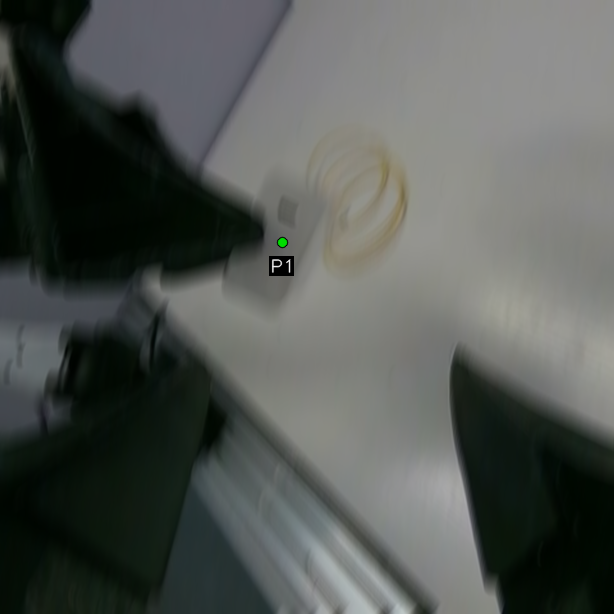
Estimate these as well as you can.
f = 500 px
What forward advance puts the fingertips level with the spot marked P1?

7.4 centimetres.

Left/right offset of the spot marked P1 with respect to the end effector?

2.2 centimetres left.

